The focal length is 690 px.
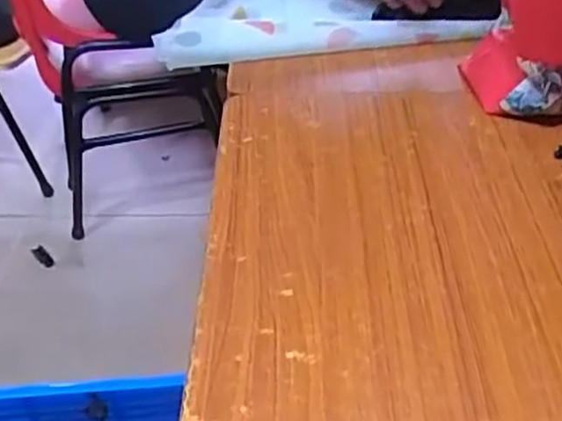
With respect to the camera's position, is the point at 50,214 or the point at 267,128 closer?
the point at 267,128

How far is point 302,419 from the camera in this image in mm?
419

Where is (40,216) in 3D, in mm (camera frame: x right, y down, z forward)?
(-496, 13, 1452)

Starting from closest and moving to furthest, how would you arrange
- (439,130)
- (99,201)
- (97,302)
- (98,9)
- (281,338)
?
(281,338) → (439,130) → (98,9) → (97,302) → (99,201)

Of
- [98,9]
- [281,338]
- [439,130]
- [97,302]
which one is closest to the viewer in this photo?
[281,338]

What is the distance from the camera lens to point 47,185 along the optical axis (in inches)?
58.26

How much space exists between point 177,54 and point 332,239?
0.32m

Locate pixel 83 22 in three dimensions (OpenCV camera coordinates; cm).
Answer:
(-33.9, -32.5, 121.1)

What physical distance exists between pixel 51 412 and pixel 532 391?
559mm

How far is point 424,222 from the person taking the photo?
543 mm

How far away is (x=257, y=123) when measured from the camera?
656mm

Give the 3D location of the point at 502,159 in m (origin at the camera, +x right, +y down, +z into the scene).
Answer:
(0.199, -0.046, 0.611)

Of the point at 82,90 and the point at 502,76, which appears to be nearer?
the point at 502,76

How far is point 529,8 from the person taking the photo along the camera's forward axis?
634 millimetres

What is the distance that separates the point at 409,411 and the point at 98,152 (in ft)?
3.71

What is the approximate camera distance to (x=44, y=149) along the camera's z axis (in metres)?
1.47

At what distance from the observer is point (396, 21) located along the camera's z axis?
780 mm

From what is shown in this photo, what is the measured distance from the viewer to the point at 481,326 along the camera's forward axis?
0.47 m

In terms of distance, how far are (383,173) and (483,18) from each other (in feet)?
1.00

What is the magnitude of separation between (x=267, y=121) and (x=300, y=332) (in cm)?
25.4

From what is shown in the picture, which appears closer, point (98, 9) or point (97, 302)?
point (98, 9)

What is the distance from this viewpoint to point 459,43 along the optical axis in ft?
2.52
